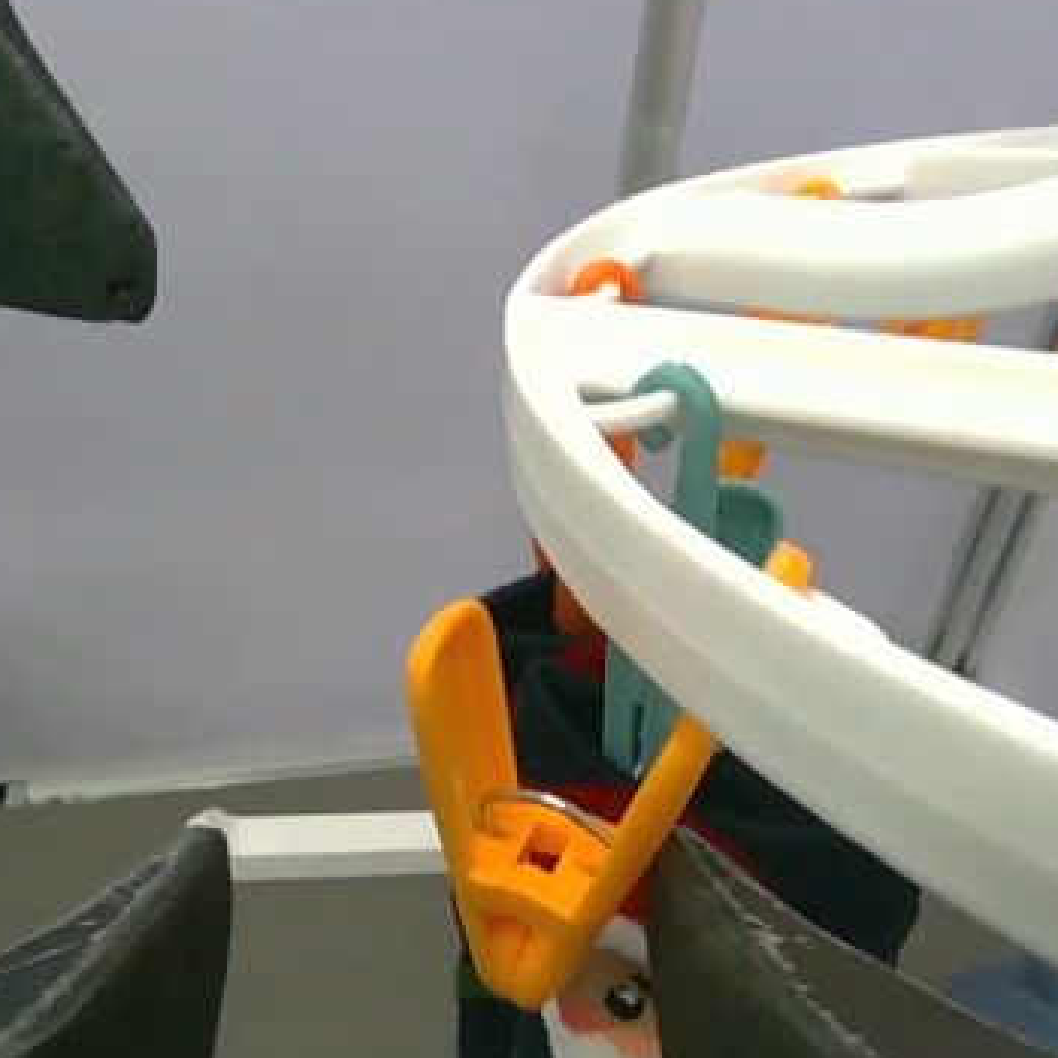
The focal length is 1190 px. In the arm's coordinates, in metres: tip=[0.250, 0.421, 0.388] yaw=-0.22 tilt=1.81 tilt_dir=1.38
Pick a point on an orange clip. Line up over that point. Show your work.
Orange clip: pixel (539, 872)
Going straight down, the gripper lands at: (438, 853)
Offset right in the picture ≈ 0.011 m
Offset up in the picture ≈ -0.009 m
Picture right, in the arm's axes = (cos(yaw), sin(yaw)) = (cos(-0.22), sin(-0.22)) = (0.976, -0.218)
Picture up, in the arm's axes = (-sin(yaw), cos(yaw)) = (0.218, 0.976)
Move = offset right * picture right + offset up * picture up = 0.011 * (0.976, -0.218) + (-0.009) * (0.218, 0.976) = (0.009, -0.011) m
Goal = tip + move = (0.250, 0.421) + (0.009, -0.011) = (0.259, 0.410) m
Distance to move = sqrt(0.009^2 + (-0.011)^2) = 0.014 m
Lined up before the move (within 0.02 m)? 0.014 < 0.02, so yes
